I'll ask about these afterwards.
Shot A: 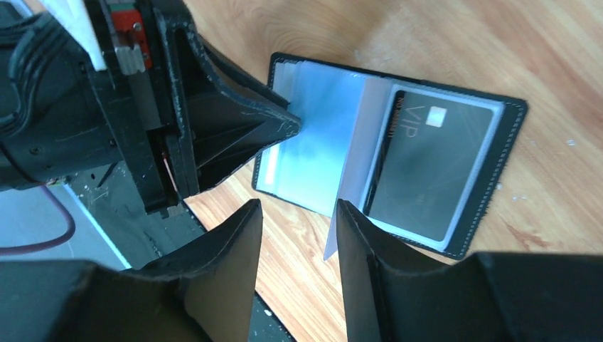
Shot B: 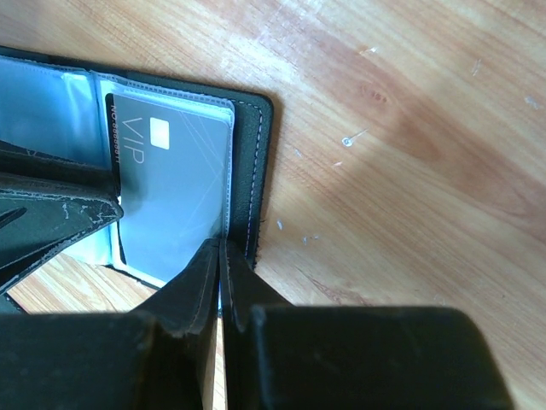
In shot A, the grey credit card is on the right.
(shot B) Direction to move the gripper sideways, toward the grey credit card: left.
